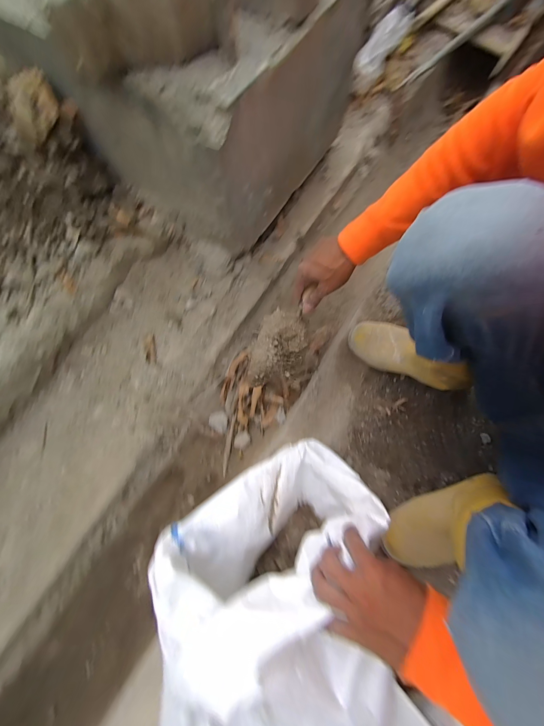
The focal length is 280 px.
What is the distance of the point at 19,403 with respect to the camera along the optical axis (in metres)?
0.58

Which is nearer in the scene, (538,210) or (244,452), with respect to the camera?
(538,210)

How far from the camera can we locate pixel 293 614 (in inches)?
11.66

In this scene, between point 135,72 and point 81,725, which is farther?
point 81,725

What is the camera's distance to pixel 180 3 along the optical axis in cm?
33.8

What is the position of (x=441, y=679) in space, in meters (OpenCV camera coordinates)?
(0.155, 0.290, 0.260)

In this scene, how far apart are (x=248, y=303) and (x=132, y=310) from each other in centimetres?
26.4

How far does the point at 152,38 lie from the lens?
36.9cm

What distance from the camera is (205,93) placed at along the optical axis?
0.38m

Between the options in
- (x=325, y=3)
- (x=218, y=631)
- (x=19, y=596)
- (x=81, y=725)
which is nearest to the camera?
(x=218, y=631)

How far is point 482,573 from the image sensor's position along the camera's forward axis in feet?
0.59

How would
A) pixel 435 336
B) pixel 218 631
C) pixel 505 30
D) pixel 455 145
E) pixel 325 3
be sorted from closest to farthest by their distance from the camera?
pixel 435 336
pixel 218 631
pixel 455 145
pixel 325 3
pixel 505 30

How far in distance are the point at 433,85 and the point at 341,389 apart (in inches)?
49.71

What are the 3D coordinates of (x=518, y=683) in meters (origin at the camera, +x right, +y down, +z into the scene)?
(0.124, 0.162, 0.143)

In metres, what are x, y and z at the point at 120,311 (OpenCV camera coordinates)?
(-0.338, -0.116, 0.633)

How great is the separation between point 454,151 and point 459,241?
0.743ft

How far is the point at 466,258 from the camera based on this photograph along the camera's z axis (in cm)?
19.8

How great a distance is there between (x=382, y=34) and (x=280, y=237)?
70.1cm

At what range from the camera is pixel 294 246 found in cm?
74.7

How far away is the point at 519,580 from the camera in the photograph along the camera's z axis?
16.1 centimetres

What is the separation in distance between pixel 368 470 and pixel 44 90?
0.87 m

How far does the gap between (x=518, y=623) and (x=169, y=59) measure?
66.9 cm

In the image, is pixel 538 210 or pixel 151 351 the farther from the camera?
pixel 151 351
